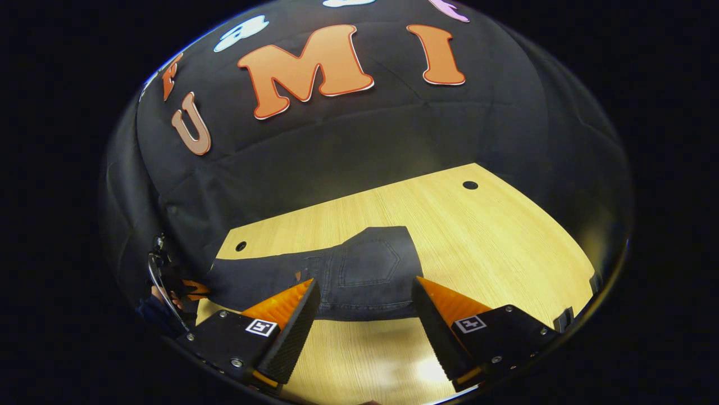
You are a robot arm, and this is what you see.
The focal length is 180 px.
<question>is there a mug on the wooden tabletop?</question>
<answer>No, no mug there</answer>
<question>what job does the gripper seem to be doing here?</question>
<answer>Probably folding jeans</answer>
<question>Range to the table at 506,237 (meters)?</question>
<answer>Roughly 0.341 metres.</answer>
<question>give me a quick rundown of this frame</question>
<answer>A fisheye view of a two-jawed gripper over a light wood table with dark jeans laid on it, and a black backdrop with colorful letters behind.</answer>
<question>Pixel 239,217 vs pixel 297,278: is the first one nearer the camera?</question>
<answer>No.</answer>
